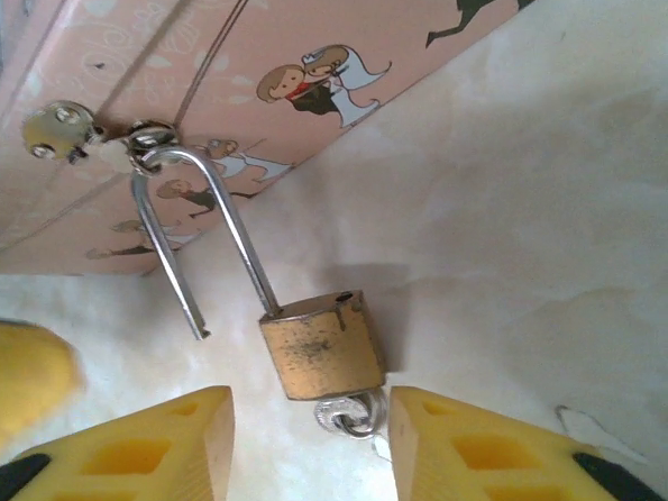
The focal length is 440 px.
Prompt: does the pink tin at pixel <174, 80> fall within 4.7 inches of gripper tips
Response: yes

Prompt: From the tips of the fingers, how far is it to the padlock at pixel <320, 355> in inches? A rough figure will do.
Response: 1 inch

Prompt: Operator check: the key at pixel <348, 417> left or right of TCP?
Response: right

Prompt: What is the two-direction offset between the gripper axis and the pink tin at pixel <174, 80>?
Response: left 1.2 inches, then up 2.5 inches

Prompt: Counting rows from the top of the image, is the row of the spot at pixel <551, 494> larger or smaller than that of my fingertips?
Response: larger

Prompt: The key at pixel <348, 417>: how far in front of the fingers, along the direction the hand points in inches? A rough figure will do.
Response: 1 inch

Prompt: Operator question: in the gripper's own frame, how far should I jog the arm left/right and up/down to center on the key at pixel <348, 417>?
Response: right 0.4 inches, then down 1.3 inches

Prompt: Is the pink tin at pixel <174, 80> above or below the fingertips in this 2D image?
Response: above

